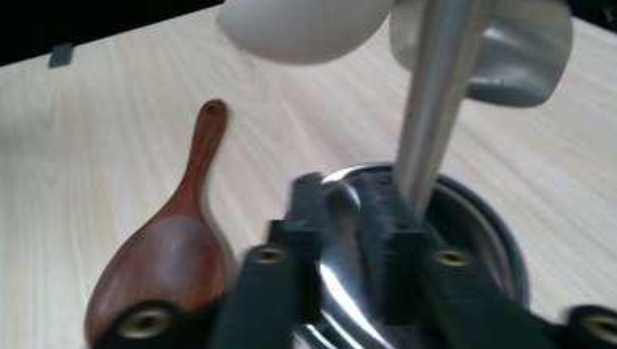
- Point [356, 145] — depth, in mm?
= 273
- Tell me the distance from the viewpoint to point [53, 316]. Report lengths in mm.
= 200
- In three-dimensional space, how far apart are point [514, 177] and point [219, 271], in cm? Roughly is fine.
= 21
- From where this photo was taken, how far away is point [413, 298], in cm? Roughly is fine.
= 8
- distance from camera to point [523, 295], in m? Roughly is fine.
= 0.19
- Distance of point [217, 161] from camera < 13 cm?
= No.
